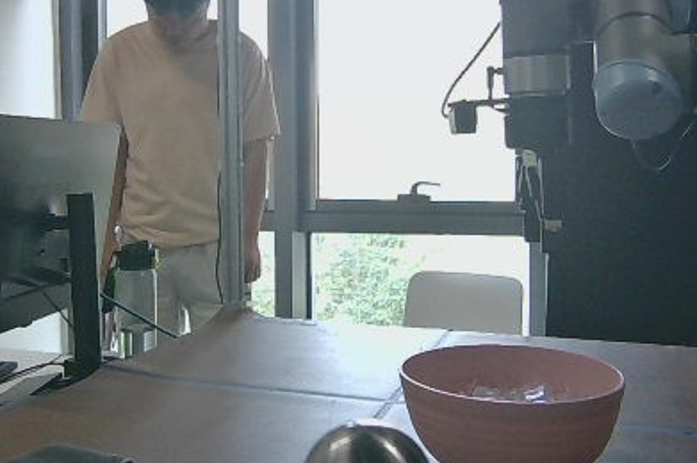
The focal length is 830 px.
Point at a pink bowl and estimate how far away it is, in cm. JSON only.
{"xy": [516, 417], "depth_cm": 65.2}
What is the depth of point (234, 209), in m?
1.447
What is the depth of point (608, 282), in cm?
226.8
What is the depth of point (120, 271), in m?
1.485
